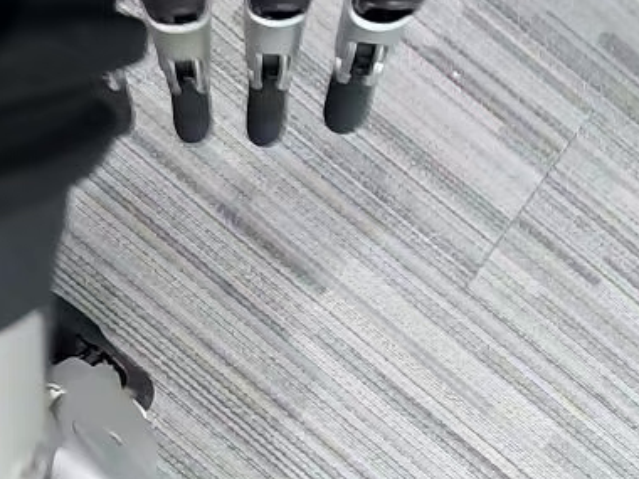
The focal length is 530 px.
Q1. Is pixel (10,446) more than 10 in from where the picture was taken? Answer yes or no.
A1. No.

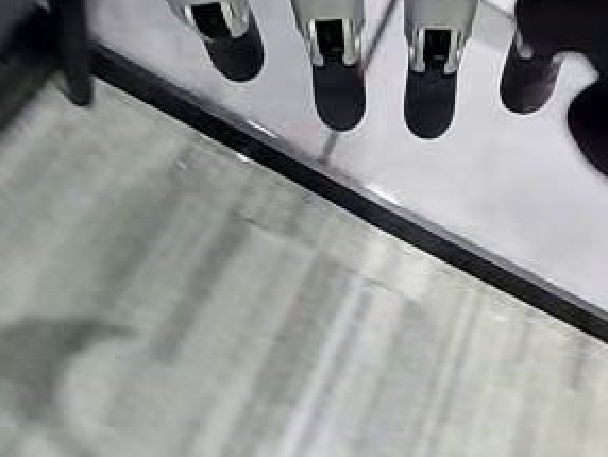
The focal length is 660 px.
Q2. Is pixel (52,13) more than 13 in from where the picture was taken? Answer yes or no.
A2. Yes.

